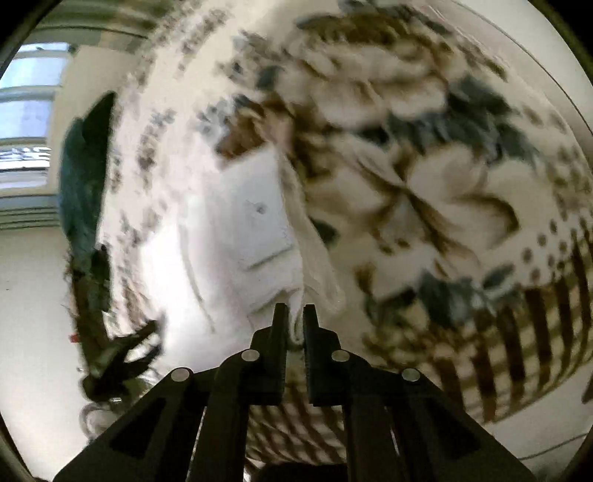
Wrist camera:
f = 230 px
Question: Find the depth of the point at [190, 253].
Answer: It's 27.8 centimetres away.

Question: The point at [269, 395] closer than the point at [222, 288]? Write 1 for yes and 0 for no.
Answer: 1

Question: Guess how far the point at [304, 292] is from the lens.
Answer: Somewhere near 18.9 centimetres.

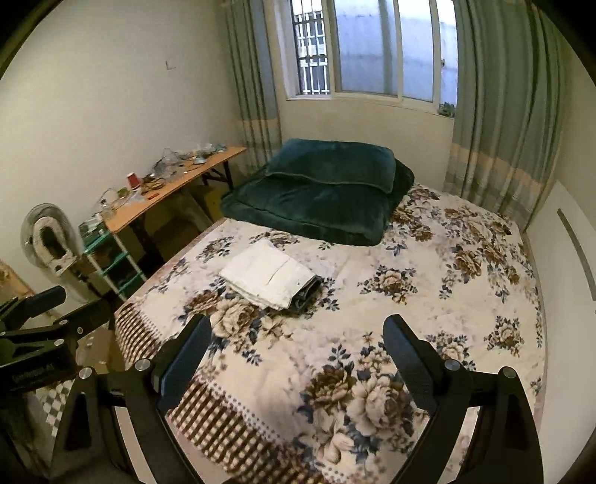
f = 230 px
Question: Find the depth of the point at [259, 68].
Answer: It's 160.2 centimetres away.

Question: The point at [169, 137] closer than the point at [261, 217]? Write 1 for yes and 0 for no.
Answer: 0

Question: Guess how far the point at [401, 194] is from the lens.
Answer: Somewhere near 128.7 centimetres.

